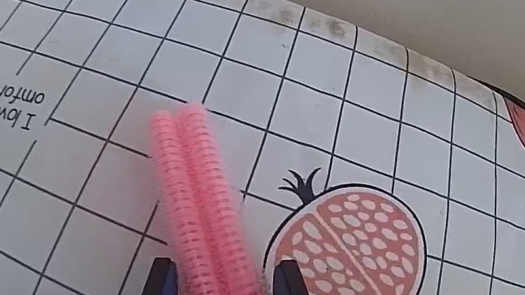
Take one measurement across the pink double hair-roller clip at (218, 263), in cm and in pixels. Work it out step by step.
Physical span ≈ 2.2 cm
Edge pixels: (180, 271), (250, 257)
Apparent span = √((250 − 180)² + (271 − 257)²) = 71 px
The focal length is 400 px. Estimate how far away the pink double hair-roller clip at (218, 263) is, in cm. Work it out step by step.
Distance = focal length × physical span ÷ apparent span = 400 × 2.2 ÷ 71 = 12.4 cm
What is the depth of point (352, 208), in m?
0.15
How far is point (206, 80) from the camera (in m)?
0.17
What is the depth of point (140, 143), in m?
0.16
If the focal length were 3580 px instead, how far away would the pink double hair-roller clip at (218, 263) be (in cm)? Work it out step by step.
Distance = focal length × physical span ÷ apparent span = 3580 × 2.2 ÷ 71 = 110.9 cm
